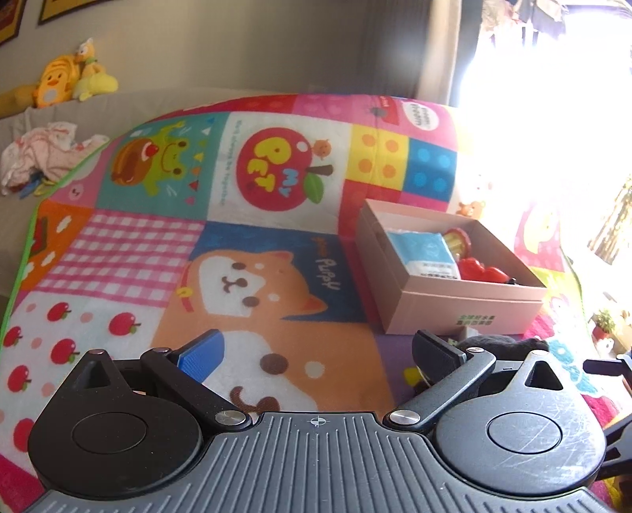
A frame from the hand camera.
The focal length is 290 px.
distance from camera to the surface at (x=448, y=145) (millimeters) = 466
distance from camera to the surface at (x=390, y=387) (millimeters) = 220
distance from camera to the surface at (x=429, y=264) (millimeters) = 292
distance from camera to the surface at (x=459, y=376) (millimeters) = 78
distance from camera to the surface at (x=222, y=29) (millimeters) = 909
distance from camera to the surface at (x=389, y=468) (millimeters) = 45
